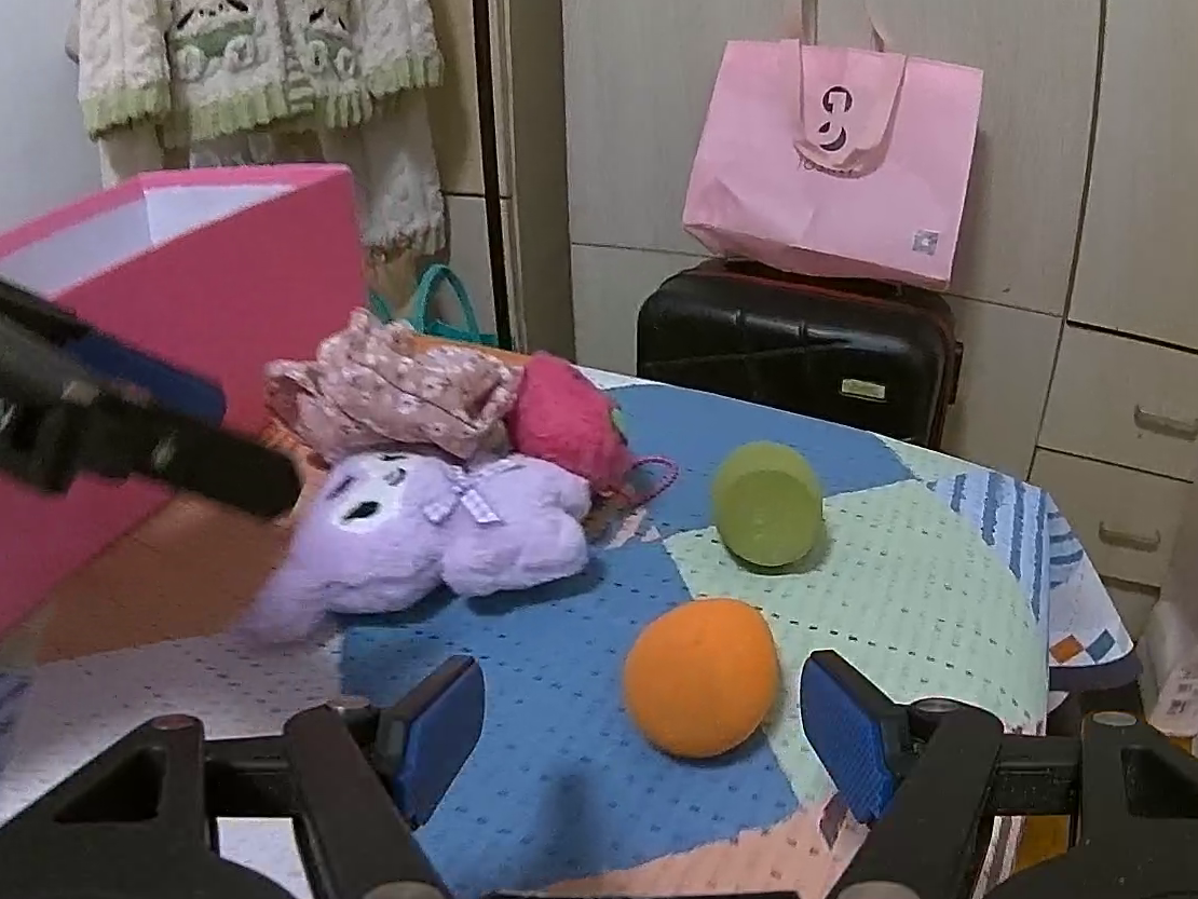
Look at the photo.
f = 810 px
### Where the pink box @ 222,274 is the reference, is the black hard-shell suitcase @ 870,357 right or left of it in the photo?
right

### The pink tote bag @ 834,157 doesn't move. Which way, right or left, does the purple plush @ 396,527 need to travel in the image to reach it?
right

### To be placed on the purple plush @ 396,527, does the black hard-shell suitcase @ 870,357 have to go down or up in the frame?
down

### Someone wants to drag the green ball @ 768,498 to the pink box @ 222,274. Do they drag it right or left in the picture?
left

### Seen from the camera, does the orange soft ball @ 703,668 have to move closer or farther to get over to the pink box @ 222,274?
farther

